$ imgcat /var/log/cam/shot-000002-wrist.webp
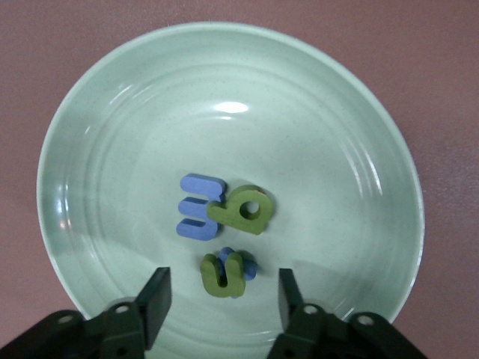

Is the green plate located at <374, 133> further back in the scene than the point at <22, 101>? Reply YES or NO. NO.
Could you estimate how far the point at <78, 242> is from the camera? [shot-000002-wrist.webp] 17.4 cm.
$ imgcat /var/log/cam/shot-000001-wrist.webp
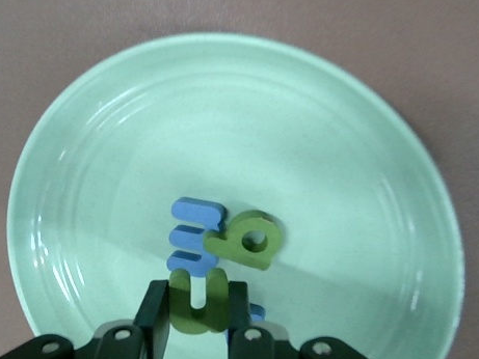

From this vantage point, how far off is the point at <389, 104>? 17.2 cm.
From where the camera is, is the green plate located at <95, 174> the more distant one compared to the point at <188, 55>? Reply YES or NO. YES.
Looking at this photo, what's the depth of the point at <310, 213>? 18.5 cm.
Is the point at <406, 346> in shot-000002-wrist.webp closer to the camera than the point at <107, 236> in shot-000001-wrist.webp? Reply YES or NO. YES.
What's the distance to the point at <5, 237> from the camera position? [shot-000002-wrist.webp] 20.4 cm.
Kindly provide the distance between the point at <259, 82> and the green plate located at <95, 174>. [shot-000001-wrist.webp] 9.2 cm.
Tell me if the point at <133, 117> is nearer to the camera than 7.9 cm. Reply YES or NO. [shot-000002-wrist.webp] NO.
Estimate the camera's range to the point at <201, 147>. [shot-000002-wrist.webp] 16.1 cm.
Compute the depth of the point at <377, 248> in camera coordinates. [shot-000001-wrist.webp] 18.0 cm.
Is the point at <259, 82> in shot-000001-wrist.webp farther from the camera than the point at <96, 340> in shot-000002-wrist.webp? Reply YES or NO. YES.
